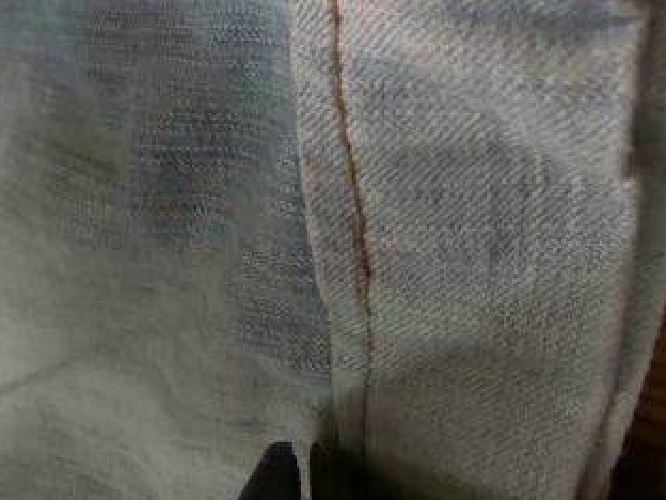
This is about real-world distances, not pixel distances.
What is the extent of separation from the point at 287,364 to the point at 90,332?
4.3cm

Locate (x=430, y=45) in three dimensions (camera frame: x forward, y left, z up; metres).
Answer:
(0.074, -0.010, 0.022)

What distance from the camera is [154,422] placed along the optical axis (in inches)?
4.80

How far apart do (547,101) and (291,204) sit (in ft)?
0.12

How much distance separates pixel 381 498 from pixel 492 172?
4.7cm

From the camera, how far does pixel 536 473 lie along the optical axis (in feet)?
0.27

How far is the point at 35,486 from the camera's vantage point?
145 mm

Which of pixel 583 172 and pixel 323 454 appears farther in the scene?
pixel 323 454

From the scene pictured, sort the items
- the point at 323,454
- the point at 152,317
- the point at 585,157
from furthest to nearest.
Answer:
the point at 152,317 > the point at 323,454 > the point at 585,157

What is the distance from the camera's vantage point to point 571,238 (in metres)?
0.07

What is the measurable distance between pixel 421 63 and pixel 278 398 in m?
0.06

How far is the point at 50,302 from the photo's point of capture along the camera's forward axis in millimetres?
127

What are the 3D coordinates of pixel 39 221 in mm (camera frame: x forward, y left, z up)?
(123, 53, 5)

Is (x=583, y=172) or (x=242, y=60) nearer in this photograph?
(x=583, y=172)

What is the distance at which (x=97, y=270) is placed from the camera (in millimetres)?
119

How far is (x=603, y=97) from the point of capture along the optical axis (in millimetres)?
68

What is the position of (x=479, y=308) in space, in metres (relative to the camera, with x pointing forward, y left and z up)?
(0.082, -0.017, -0.007)

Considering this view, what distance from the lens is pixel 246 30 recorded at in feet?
0.31

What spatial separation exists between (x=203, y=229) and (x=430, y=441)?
0.04 meters

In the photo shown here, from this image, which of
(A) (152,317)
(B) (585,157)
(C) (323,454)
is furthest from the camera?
(A) (152,317)

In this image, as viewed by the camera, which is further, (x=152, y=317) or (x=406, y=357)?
(x=152, y=317)

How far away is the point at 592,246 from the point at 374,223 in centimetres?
2.5

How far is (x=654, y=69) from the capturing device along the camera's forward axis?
2.64 inches
